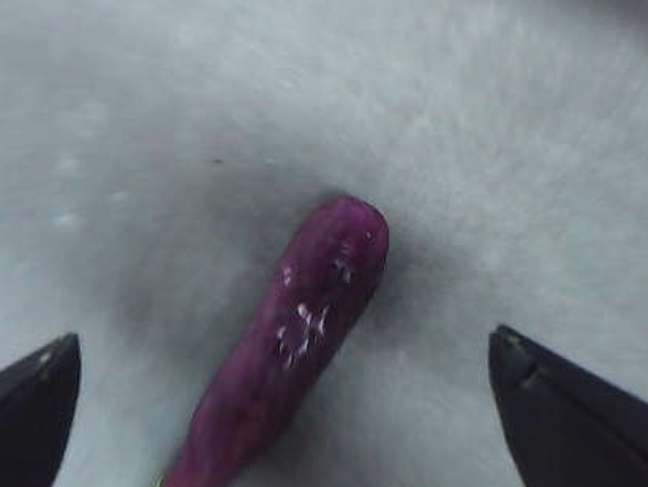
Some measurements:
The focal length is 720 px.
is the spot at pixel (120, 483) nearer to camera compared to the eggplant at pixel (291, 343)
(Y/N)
N

